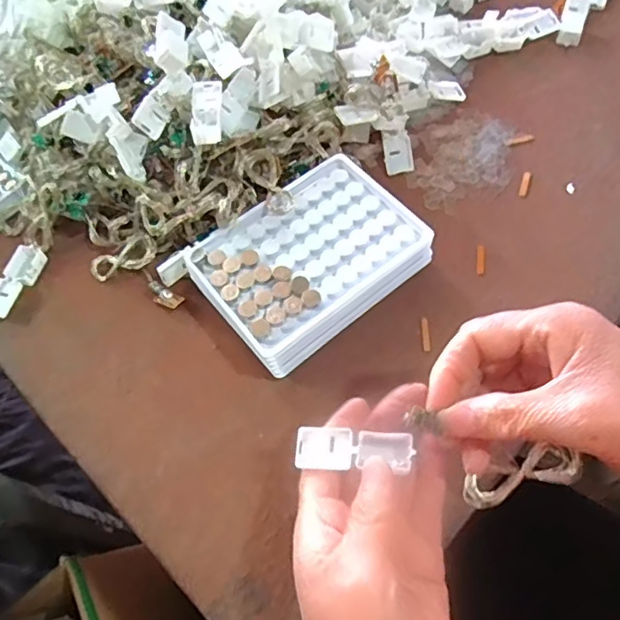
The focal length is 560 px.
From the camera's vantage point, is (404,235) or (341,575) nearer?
(341,575)

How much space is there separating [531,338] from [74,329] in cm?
29.2

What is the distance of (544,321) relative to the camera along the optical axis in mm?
239

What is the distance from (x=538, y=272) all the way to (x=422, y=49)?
21.8cm

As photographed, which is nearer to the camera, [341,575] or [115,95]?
[341,575]

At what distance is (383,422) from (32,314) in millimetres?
262

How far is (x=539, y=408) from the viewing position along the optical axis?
228 mm

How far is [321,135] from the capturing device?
0.408 m

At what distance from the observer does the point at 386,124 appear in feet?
1.367

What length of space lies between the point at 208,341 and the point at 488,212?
211 millimetres

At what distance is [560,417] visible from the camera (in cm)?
22.1

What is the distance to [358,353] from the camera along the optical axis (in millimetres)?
350

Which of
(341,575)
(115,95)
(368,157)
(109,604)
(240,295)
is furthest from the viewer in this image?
(109,604)

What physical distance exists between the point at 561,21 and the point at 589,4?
3.6cm

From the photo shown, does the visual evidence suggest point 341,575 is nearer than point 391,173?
Yes

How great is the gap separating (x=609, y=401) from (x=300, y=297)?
17.1cm

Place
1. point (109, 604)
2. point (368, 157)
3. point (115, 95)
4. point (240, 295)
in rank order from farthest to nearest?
point (109, 604) → point (368, 157) → point (115, 95) → point (240, 295)

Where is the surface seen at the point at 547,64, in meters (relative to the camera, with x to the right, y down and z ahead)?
(0.192, -0.199, 0.455)

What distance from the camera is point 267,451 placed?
1.064ft

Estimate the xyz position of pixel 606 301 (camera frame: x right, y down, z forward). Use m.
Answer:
(0.186, -0.005, 0.354)

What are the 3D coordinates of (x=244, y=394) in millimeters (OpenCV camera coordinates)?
(-40, 52, 343)

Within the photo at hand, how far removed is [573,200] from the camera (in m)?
0.393

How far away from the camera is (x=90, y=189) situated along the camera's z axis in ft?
1.281
